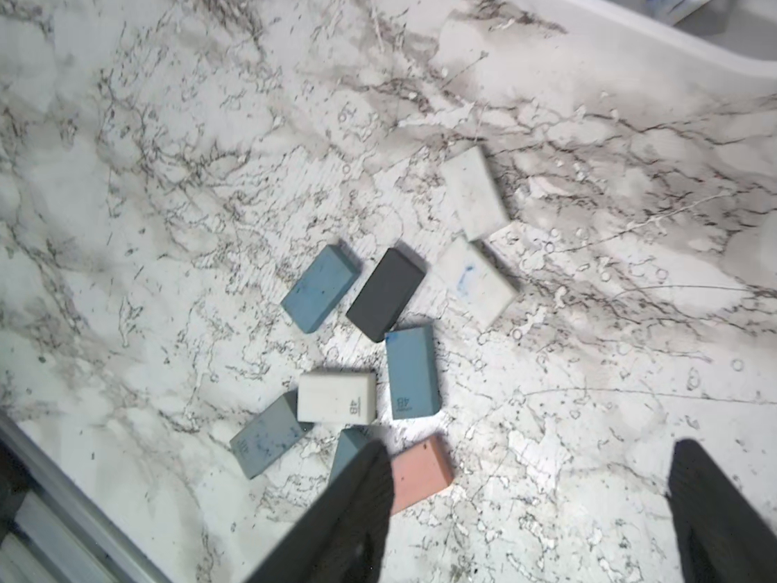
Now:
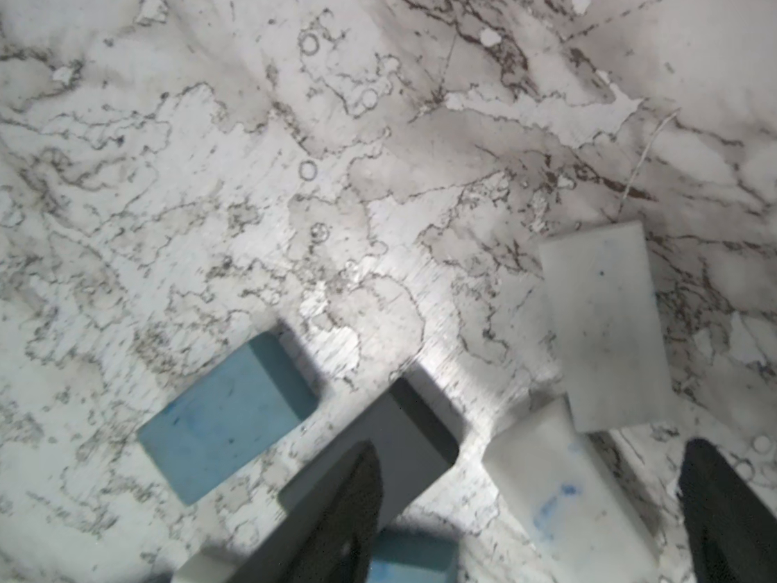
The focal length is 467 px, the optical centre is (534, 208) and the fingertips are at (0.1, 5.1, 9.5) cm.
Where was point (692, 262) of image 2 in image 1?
[507, 160]
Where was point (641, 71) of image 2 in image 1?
[472, 91]
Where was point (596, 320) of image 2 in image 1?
[466, 188]
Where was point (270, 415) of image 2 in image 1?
[339, 274]
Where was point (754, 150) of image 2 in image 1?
[521, 109]
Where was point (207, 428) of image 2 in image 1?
[312, 289]
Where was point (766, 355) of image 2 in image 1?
[546, 191]
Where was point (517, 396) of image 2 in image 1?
[446, 242]
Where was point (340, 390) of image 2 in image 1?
[369, 264]
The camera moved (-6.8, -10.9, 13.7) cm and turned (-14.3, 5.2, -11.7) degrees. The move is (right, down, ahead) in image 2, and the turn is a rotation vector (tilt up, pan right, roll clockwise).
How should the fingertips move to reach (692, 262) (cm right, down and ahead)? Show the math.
Match in image 1: (507, 160)
Lens distortion: small
With the camera's turn undone = (507, 160) rotated by (14.3, -5.2, 11.7) degrees = (485, 27)
Parallax in y = 27 - 262 = -235 px
Pixels from centre = 27 - 208 = -181 px
Depth = (focal length * move down - pixels from centre * move ahead) / parallax = (467 * (-10.9) - (-181) * 13.7) / (-235) = (-5090.3 - (-2479.7)) / (-235) = -2610.6 / (-235) = 11.1 cm
Right of the camera = (x - centre x) * depth / focal length = (692 - 534) * 11.1 / 467 = 3.8 cm
Down from the camera = (y - centre y) * depth / focal length = (262 - 208) * 11.1 / 467 = 1.3 cm
Offset = (right, down, depth) - fingertips = (3.8, 1.3, 11.1) - (0.1, 5.1, 9.5) = (3.7, -3.8, 1.6) cm
Between the fingers? no
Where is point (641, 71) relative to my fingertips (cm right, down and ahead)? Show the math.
Match in image 1: (472, 91)
Lens distortion: small
With the camera's turn undone = (472, 91) rotated by (14.3, -5.2, 11.7) degrees = (460, -63)
Parallax in x = 460 - 641 = -181 px
Pixels from centre = 460 - 534 = -74 px
Depth = (focal length * move right - pixels from centre * move ahead) / parallax = (467 * (-6.8) - (-74) * 13.7) / (-181) = (-3175.6 - (-1013.8)) / (-181) = -2161.8 / (-181) = 11.9 cm
Right of the camera ≈ 2.8 cm
Down from the camera ≈ -3.3 cm
Offset = (right, down, depth) - fingertips = (2.8, -3.3, 11.9) - (0.1, 5.1, 9.5) = (2.7, -8.4, 2.4) cm
Between the fingers? no
